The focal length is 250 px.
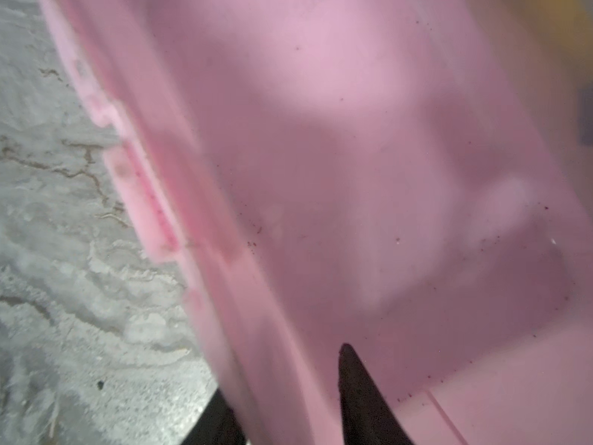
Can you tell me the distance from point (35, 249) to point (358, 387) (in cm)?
17.9

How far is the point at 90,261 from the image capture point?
140 millimetres

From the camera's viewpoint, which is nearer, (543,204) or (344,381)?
(344,381)

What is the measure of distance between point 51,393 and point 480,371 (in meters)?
0.227

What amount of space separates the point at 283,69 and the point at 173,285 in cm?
12.3

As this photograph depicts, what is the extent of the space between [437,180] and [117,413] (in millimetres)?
205

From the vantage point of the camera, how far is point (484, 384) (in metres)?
0.130

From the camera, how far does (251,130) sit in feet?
0.444

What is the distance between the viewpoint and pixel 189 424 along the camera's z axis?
0.134 meters

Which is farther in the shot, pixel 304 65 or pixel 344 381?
pixel 304 65

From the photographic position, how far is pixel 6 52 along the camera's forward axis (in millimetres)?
145

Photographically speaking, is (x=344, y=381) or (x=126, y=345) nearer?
(x=344, y=381)

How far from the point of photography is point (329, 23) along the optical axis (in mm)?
134

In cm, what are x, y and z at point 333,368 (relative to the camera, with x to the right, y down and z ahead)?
(1.9, 7.1, 13.3)

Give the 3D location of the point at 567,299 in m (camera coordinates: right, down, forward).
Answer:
(0.141, 0.037, 0.131)

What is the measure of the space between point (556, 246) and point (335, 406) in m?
0.139

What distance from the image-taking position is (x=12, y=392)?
0.455 ft

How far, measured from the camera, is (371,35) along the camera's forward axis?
13.4cm

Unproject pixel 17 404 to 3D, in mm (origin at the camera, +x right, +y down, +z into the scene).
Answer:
(-151, 92, 138)

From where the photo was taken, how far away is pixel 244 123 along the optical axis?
135 mm
